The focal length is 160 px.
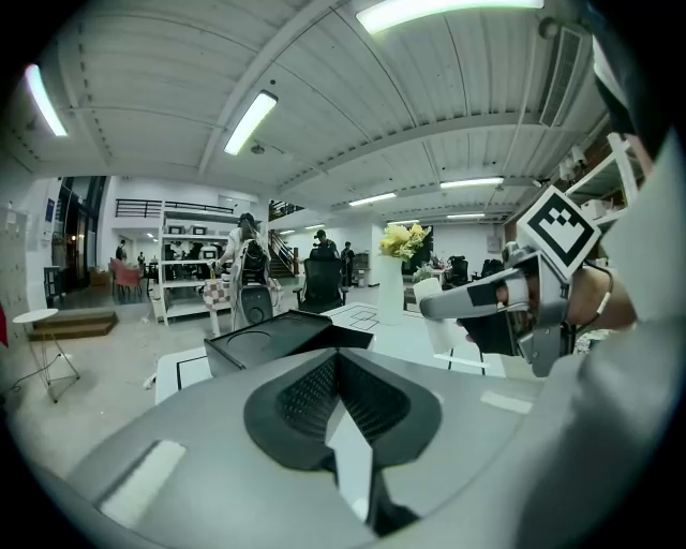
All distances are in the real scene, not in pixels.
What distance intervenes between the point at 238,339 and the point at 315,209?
492.0cm

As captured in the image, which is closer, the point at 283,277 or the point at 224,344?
the point at 224,344

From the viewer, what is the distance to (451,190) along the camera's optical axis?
3.272 meters

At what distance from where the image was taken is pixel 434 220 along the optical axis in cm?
464.2

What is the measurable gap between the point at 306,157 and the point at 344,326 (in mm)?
3145

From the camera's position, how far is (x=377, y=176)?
328.0 cm

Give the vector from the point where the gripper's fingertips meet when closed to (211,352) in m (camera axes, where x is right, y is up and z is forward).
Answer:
(-0.225, -0.086, 0.106)

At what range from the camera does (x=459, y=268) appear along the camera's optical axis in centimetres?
385.1

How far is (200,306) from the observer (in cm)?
231.9

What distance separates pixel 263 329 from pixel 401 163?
353.4 centimetres

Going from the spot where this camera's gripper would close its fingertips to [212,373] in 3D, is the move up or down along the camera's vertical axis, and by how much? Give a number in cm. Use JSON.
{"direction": "down", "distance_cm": 14.2}

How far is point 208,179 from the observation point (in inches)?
100.06

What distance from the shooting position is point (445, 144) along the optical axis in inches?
75.76

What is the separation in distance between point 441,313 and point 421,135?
265.6 cm

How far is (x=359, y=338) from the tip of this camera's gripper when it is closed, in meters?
0.269

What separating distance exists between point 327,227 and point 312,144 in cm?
339.9

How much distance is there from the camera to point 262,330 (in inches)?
12.49

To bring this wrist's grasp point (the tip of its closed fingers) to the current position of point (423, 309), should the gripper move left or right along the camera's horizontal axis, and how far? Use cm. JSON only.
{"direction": "right", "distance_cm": 8.3}

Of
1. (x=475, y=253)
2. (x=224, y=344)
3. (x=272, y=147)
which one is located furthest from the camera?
(x=475, y=253)

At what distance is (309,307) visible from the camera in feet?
6.006

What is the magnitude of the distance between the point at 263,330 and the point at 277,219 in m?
5.266

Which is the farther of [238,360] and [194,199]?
[194,199]

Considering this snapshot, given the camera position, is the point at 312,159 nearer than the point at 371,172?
Yes

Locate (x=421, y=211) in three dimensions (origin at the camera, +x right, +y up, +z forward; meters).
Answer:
(2.688, 1.923, 4.696)

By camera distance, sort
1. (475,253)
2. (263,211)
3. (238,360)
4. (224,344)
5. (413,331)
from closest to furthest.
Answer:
(238,360) < (224,344) < (413,331) < (263,211) < (475,253)

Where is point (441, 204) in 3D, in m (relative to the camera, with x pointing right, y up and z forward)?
(3.136, 2.051, 4.238)

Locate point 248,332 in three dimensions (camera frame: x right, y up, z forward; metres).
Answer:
(-0.189, -0.130, 0.299)
